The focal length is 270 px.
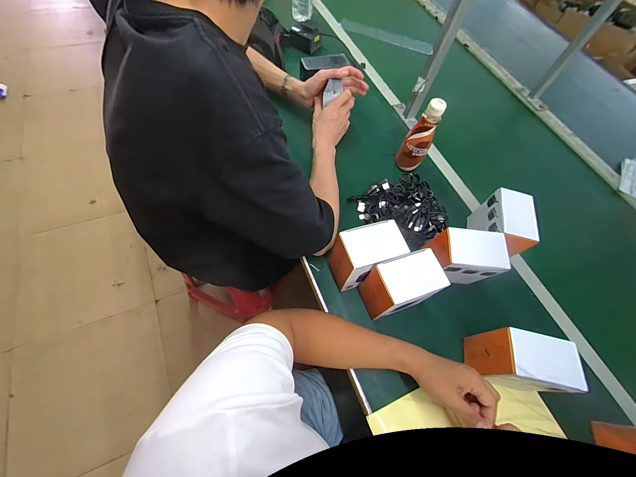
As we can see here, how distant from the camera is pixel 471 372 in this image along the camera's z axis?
0.373m

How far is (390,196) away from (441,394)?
1.174ft

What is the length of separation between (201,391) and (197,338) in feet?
3.383

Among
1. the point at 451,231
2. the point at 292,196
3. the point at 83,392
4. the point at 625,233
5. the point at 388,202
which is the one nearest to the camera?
the point at 292,196

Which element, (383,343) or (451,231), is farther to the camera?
(451,231)

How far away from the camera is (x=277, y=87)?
26.74 inches

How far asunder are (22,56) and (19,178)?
104.8 cm

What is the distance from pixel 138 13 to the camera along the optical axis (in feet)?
1.080

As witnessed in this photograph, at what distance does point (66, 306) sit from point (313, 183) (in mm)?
1180

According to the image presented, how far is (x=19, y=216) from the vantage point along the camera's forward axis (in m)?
1.261

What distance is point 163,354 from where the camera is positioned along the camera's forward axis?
1.057 meters

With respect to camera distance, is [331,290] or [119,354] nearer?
[331,290]

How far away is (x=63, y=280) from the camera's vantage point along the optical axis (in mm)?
1123

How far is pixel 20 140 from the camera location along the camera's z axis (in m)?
1.384

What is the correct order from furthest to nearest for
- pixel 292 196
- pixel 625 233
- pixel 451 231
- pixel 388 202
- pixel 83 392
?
1. pixel 83 392
2. pixel 625 233
3. pixel 388 202
4. pixel 451 231
5. pixel 292 196

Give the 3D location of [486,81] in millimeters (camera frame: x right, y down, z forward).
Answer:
(588, -549, 949)

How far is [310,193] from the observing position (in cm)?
43.9

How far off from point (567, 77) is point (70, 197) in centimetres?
212.3

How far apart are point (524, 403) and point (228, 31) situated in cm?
75.0

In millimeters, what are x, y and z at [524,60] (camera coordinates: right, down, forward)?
(769, -665, 1015)

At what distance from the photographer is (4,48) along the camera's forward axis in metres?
1.720

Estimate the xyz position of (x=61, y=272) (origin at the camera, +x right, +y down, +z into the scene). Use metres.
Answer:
(-1.076, 0.144, 1.141)

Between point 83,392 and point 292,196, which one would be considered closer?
point 292,196
